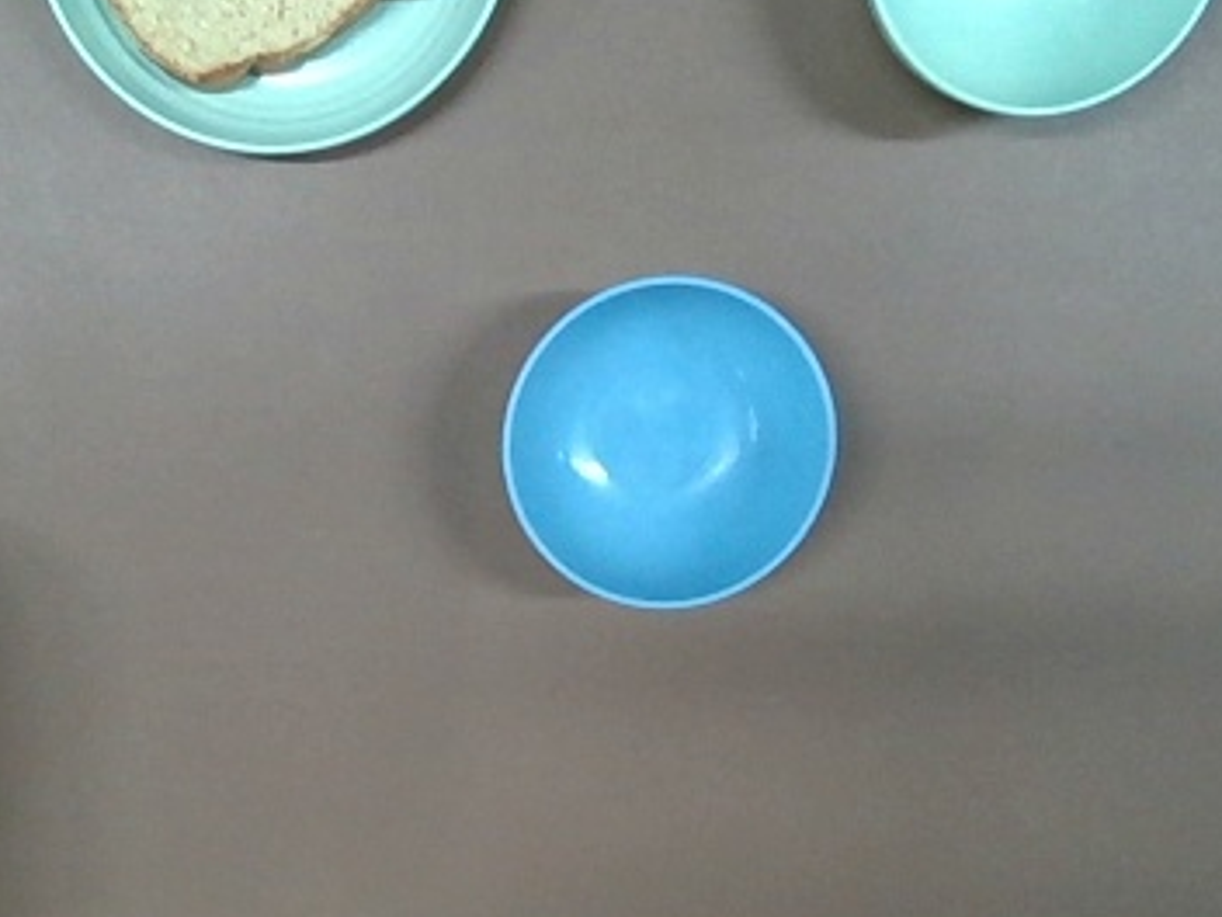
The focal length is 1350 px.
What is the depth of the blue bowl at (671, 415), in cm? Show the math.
Real size: about 13.4 cm
Opposite edges: (505, 442), (834, 442)
Apparent size = 834 - 505 = 329 px
Depth = focal length * real size / apparent size = 1350 * 13.4 / 329 = 55.0 cm
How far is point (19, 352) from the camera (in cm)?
60.3
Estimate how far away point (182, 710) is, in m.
0.63
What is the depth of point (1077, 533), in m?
0.60
